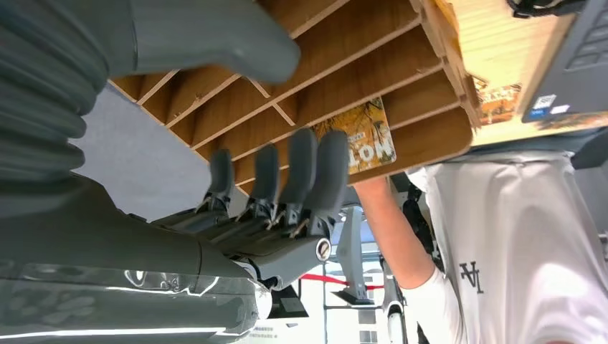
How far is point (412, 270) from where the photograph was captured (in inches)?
22.15

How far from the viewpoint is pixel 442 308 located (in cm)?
57.5

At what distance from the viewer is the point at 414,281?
1.865 ft
